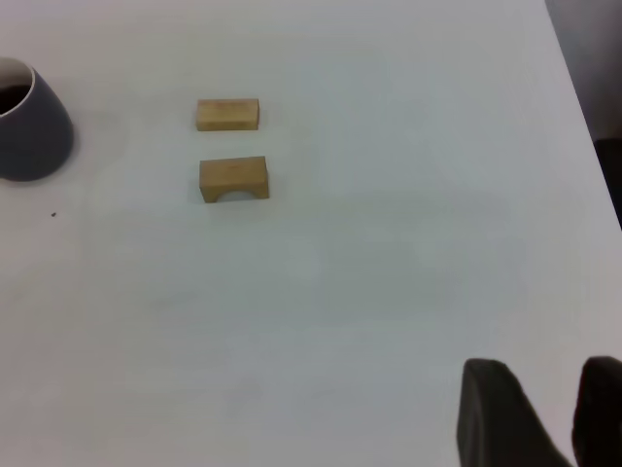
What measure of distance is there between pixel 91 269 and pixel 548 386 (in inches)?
15.83

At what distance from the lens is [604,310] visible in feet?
1.684

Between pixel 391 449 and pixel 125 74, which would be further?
pixel 125 74

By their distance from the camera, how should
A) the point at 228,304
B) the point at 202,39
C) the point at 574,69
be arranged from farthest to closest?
the point at 574,69 → the point at 202,39 → the point at 228,304

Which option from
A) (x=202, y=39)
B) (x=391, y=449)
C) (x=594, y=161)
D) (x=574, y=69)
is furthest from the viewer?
(x=574, y=69)

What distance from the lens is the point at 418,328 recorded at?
1.658 feet

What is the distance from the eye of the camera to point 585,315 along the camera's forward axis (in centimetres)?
51.1

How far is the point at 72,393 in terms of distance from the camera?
1.572ft

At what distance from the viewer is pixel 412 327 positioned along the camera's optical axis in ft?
1.660

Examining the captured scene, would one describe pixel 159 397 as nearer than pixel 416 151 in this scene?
Yes

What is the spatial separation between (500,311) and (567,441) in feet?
0.369

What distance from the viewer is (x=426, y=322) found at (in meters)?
0.508

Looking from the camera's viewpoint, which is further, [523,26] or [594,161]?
[523,26]

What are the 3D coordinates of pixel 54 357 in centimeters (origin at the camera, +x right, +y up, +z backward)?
(-20.8, -9.9, -49.4)

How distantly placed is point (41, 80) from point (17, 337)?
0.772ft

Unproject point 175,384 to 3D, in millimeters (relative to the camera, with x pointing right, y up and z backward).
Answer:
(-106, -119, -482)

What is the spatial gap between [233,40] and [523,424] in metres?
0.652

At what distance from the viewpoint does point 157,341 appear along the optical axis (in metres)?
0.501

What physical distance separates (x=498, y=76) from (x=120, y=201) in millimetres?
423

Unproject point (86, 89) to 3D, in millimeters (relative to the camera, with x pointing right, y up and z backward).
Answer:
(-237, 162, -645)

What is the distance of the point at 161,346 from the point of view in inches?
19.62

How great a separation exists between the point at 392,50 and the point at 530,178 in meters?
0.217

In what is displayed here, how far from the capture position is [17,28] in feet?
2.276
